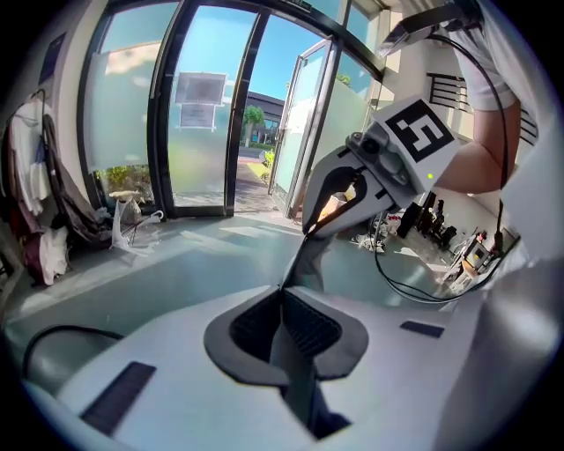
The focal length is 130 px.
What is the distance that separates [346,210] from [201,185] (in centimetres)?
150.1

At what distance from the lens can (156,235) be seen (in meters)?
1.06

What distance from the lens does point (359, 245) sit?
1827 mm

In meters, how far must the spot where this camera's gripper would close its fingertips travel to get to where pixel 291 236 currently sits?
1.50

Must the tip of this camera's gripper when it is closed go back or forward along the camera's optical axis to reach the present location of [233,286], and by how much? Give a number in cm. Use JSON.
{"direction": "forward", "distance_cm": 81.1}

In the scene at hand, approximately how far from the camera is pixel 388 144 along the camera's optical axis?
9.5 cm

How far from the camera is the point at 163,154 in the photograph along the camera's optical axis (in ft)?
3.04

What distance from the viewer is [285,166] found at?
179.3 cm

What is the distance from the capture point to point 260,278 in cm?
103.8

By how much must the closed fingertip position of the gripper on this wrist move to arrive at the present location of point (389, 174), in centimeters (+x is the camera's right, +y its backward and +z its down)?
(10.1, 0.3, -10.3)

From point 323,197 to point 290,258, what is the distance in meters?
1.22

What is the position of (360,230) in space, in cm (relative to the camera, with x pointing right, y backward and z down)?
(146.7, -223.0, 10.6)

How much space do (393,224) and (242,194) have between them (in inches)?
140.89

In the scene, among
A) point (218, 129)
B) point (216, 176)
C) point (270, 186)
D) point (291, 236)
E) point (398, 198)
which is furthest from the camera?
point (270, 186)

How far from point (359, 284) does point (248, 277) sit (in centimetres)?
112.0

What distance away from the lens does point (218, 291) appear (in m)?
0.85

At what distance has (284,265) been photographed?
3.977 ft

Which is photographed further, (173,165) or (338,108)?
(338,108)

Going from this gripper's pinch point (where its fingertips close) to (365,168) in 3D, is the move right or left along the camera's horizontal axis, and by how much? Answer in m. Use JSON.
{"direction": "right", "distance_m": 0.083}

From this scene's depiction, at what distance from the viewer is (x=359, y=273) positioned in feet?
4.46

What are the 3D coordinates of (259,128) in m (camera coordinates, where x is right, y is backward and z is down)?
(-0.854, -4.669, -3.900)

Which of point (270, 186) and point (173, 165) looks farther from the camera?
point (270, 186)

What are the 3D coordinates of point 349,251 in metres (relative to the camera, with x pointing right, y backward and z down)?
(0.913, -1.643, 0.359)

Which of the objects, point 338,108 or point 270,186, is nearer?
point 338,108

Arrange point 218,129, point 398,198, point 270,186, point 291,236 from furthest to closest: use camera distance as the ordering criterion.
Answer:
point 270,186, point 291,236, point 218,129, point 398,198

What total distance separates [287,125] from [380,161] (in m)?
2.03

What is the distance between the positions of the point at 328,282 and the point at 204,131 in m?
1.82
